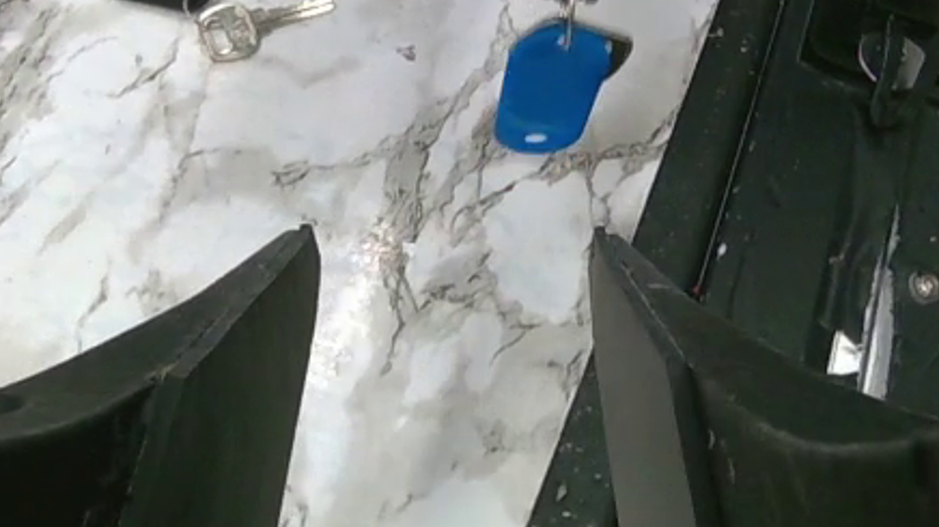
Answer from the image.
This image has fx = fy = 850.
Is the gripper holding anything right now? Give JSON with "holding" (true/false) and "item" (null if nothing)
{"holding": false, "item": null}
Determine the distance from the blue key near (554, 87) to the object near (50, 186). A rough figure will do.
8 inches
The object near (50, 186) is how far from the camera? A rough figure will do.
12 inches
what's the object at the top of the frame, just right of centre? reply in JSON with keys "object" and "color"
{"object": "key tag or fob", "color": "blue"}
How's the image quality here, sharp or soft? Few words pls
A bit soft and low-res, with glare on the marble surface
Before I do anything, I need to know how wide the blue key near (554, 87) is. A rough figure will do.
1 inch
